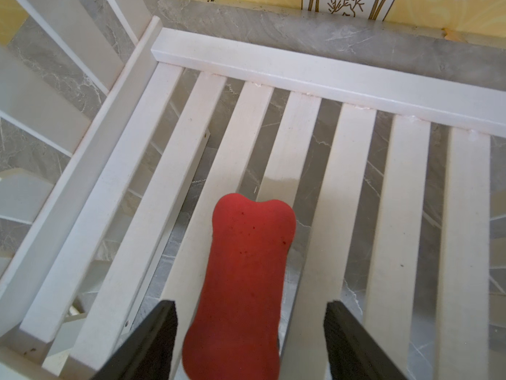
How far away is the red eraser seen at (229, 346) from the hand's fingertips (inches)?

approx. 0.5 inches

